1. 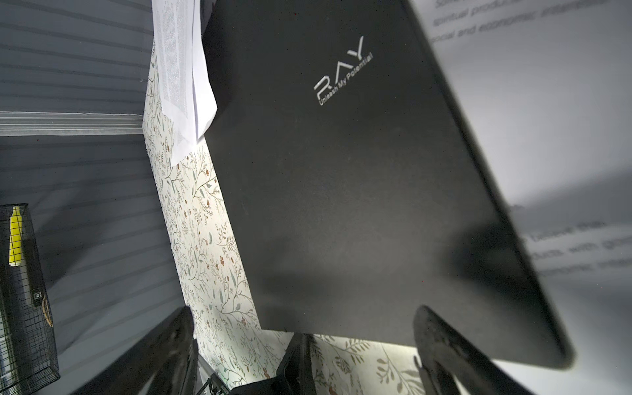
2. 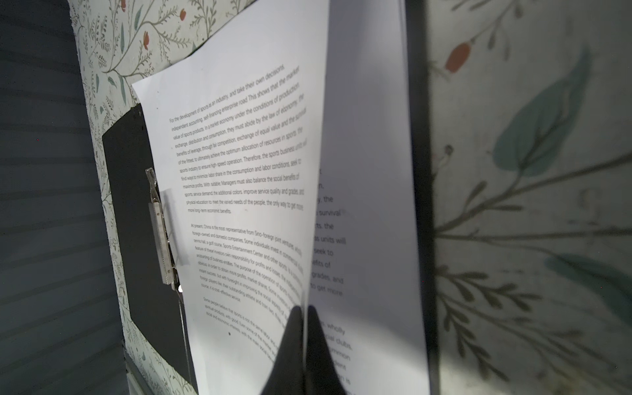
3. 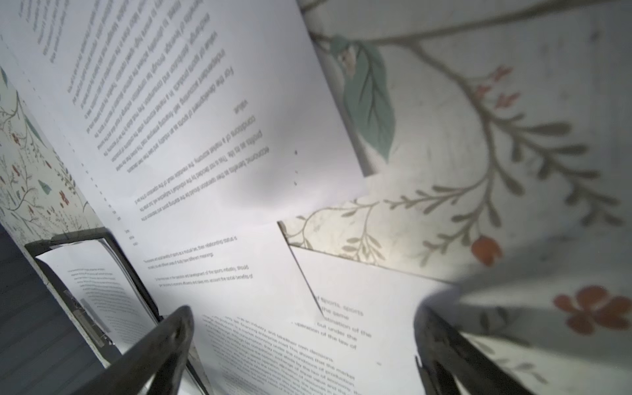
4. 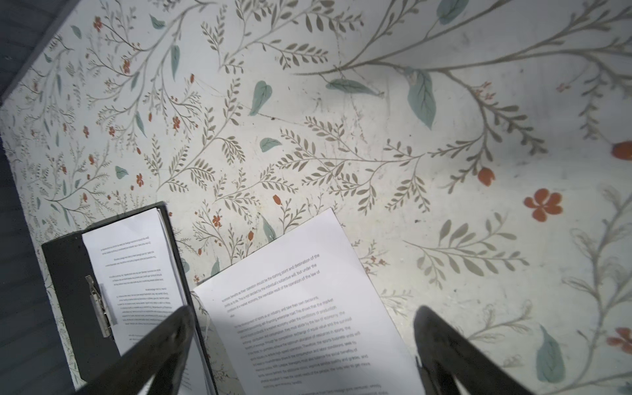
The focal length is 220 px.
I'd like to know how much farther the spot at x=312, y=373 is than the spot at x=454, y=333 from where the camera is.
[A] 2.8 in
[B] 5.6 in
B
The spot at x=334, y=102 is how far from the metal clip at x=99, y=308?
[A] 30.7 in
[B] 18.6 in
B
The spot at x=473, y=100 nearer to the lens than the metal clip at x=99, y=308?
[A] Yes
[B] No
A
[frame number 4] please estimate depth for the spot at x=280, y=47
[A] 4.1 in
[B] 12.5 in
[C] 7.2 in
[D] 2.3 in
C
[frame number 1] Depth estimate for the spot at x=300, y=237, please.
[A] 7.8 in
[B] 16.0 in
A
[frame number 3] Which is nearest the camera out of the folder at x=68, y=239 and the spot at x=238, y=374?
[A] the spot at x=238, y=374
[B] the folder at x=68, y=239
A
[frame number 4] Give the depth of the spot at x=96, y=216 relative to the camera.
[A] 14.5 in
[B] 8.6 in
A
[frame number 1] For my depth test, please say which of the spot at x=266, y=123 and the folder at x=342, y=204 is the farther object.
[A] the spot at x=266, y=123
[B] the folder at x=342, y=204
A
